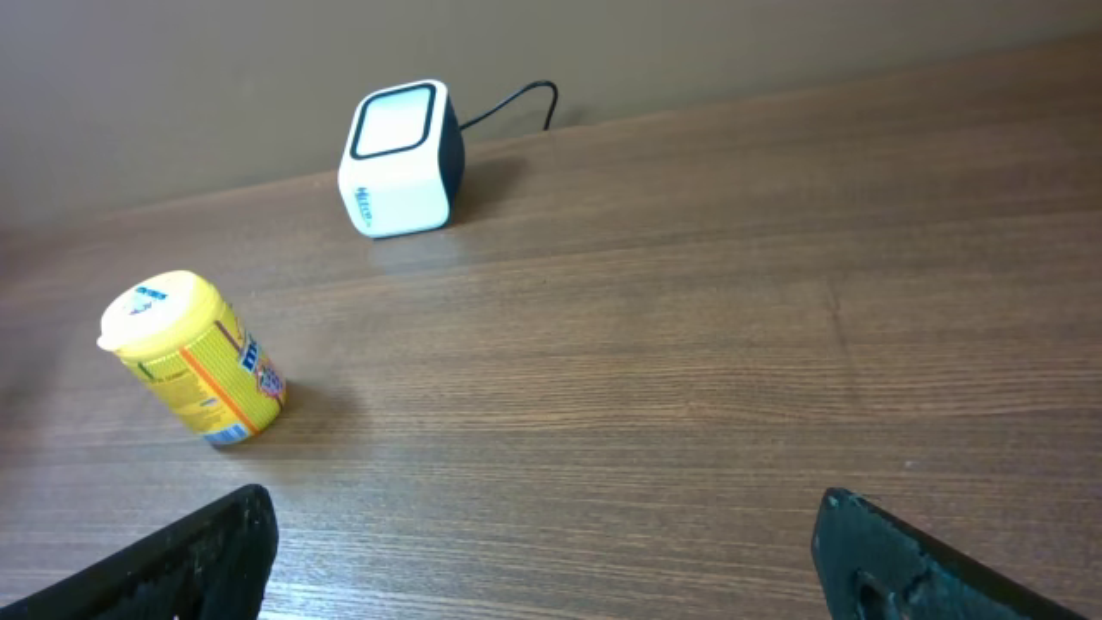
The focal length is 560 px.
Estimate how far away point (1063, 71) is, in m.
0.426
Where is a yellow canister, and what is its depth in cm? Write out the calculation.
Position in the image: (174, 333)
Edge pixels: (128, 290), (270, 419)
Span in pixels = √((270 − 128)² + (419 − 290)²) = 192 px
True span ≈ 10.1 cm
Depth = focal length × true span / span in pixels = 560 × 10.1 / 192 = 29.5 cm
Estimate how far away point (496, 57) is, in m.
0.558
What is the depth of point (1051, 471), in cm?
20.7
